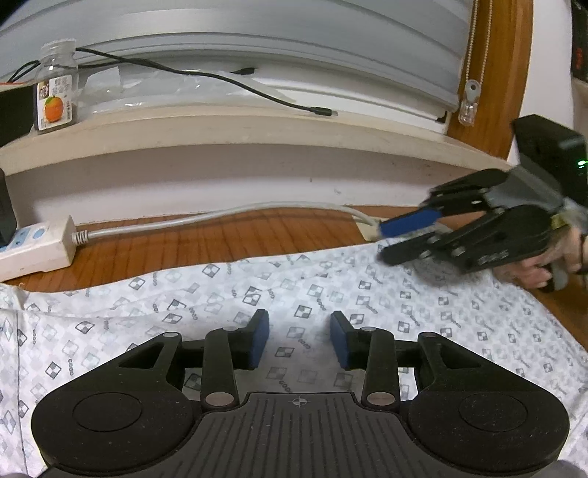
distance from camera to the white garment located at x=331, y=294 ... 18 cm
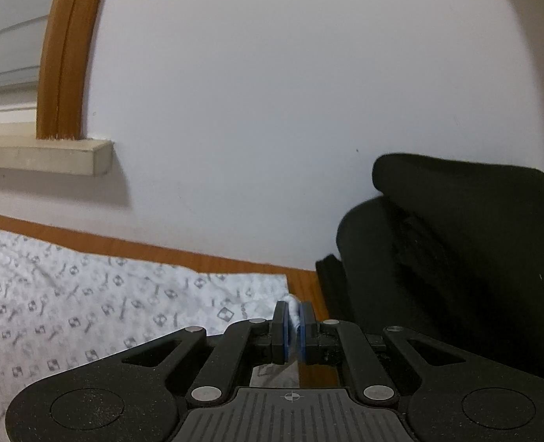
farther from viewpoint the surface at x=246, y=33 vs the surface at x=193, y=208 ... The surface at x=193, y=208
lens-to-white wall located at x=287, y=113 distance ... 27 cm
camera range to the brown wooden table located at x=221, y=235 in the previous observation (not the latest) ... 25 cm
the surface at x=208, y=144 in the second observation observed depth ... 28 cm
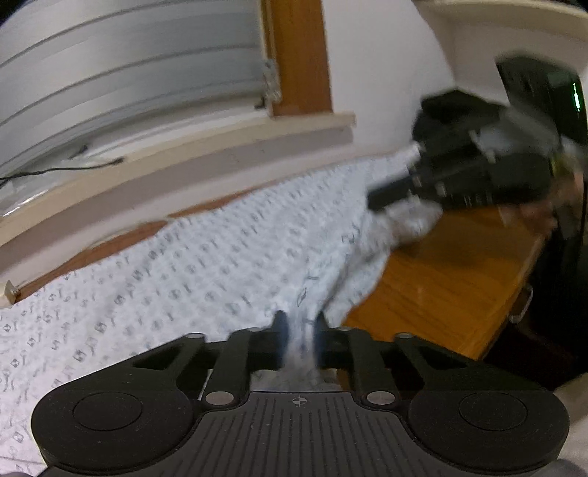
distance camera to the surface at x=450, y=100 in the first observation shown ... 38 cm
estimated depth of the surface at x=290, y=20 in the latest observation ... 37 cm
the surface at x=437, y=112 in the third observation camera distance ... 59 cm
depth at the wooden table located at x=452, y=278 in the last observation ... 23 cm
